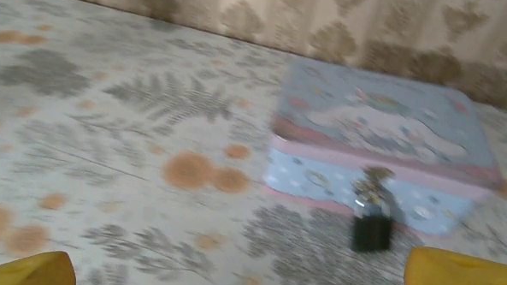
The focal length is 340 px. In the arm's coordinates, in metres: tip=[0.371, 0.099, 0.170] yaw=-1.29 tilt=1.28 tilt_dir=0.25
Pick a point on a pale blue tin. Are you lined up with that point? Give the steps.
Pale blue tin: pixel (379, 135)
Spot straight below the gripper: below the image
Offset right in the image ≈ 0.123 m
Offset up in the image ≈ 0.154 m
Image right, in the arm's axes = (cos(yaw), sin(yaw)) = (cos(-1.29), sin(-1.29)) = (0.277, -0.961)
Image up, in the arm's axes = (-sin(yaw), cos(yaw)) = (0.961, 0.277)
Move = offset right × image right + offset up × image up = 0.123 × (0.277, -0.961) + 0.154 × (0.961, 0.277) = (0.182, -0.076) m
Goal = tip + move = (0.371, 0.099) + (0.182, -0.076) = (0.553, 0.023) m
Distance to move = √(0.182² + (-0.076)²) = 0.197 m
Lined up (within 0.02 m)? 0.197 ≥ 0.02, so no
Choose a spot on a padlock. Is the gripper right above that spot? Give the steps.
Padlock: pixel (372, 228)
Spot straight below the gripper: below the image
Offset right in the image ≈ 0.120 m
Offset up in the image ≈ 0.104 m
Image right, in the arm's axes = (cos(yaw), sin(yaw)) = (cos(-1.29), sin(-1.29)) = (0.277, -0.961)
Image up, in the arm's axes = (-sin(yaw), cos(yaw)) = (0.961, 0.277)
Move = offset right × image right + offset up × image up = 0.120 × (0.277, -0.961) + 0.104 × (0.961, 0.277) = (0.133, -0.087) m
Goal = tip + move = (0.371, 0.099) + (0.133, -0.087) = (0.504, 0.012) m
Distance to move = √(0.133² + (-0.087)²) = 0.159 m
Lined up (within 0.02 m)? 0.159 ≥ 0.02, so no
